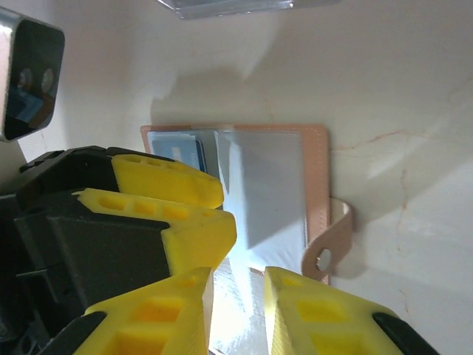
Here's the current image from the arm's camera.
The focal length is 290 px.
Prompt: Left or right of the gripper: the blue card near 178,147?
A. right B. left
Response: B

Prompt: How far is the blue card near 178,147 in front of your fingers, counting only the direction they point?
A. 18.3 cm B. 12.0 cm C. 7.9 cm
Response: B

